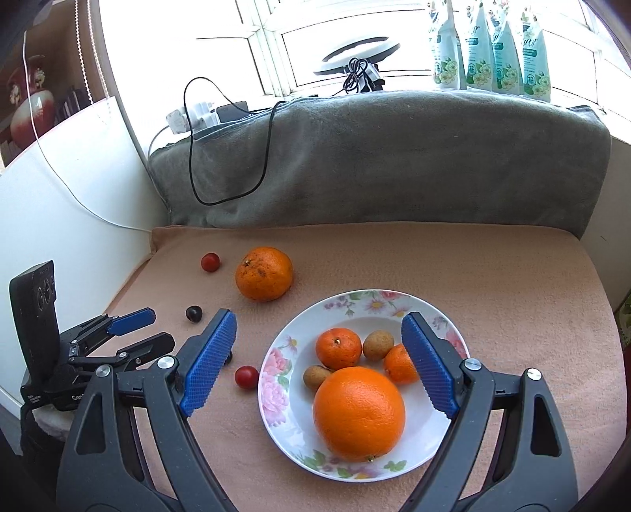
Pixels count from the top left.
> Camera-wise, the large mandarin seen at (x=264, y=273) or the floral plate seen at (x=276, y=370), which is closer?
The floral plate
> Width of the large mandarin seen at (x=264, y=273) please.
Roughly 6.7 cm
